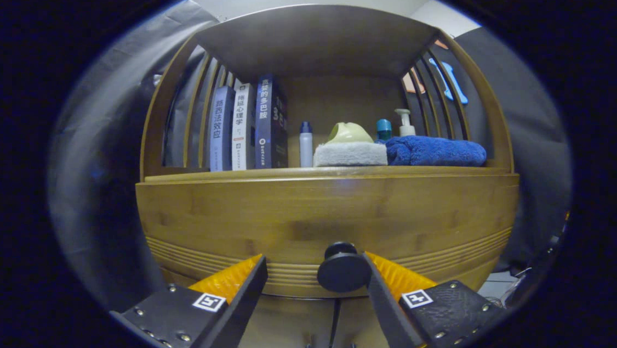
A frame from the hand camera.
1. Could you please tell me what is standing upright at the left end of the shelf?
Three books are standing upright there.
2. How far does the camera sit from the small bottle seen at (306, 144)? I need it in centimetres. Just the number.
41.7
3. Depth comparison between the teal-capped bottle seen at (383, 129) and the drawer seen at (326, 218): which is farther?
teal-capped bottle
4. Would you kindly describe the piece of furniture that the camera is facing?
It is a brown wooden cabinet with an open shelf and slatted sides.
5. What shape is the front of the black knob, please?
Round, like a disc.
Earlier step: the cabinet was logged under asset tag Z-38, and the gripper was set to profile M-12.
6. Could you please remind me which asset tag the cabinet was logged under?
The cabinet was logged under asset tag Z-38.
